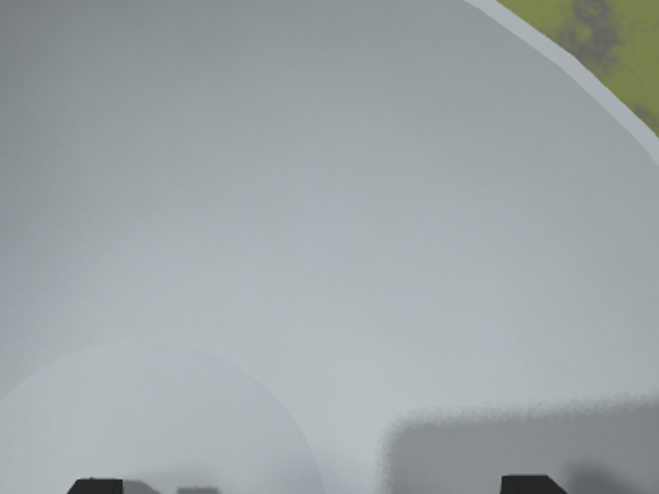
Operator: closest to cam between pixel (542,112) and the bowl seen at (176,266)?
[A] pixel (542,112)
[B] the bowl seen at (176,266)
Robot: A
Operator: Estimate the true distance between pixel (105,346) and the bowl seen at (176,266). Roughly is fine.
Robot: 21 mm
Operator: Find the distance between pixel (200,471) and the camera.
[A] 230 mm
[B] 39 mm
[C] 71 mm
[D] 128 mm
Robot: D
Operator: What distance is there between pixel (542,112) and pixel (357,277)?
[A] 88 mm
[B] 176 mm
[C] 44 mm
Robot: C
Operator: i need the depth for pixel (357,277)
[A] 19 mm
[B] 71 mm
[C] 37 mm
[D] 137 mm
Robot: D
